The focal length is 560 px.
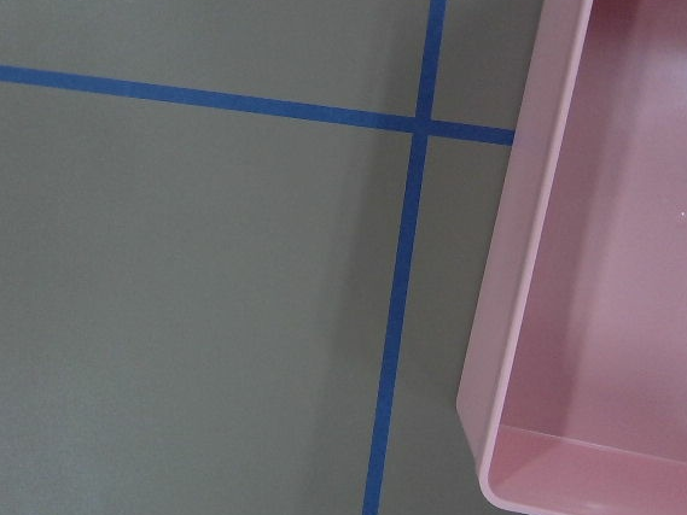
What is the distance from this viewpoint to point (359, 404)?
1.185ft

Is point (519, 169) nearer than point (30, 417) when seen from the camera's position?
Yes

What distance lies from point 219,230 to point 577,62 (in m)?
0.222

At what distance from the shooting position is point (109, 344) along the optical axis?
1.175ft

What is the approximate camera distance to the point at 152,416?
0.360 metres

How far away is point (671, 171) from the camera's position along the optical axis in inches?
13.97

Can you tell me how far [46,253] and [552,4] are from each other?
34.3 cm

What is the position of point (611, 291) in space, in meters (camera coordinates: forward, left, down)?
(0.358, -0.168, 0.021)

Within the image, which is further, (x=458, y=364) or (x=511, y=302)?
(x=458, y=364)

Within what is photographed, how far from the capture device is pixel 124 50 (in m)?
0.351

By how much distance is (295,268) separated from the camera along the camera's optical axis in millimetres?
357

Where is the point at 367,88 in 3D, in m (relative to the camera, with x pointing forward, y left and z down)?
(0.353, -0.015, -0.106)

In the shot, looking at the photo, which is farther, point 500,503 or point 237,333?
point 237,333

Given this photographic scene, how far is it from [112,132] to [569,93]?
267 millimetres

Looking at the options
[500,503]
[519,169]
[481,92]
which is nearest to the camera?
[500,503]

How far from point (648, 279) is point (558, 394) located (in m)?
0.092

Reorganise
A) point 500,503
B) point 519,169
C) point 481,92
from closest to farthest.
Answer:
1. point 500,503
2. point 519,169
3. point 481,92

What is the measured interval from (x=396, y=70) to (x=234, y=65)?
0.102m

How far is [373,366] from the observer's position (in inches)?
14.19

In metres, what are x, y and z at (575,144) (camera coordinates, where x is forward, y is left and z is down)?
(0.354, -0.145, -0.071)

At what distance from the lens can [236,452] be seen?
36.2 cm

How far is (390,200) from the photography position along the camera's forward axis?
14.02 inches

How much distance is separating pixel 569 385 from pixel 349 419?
141 mm
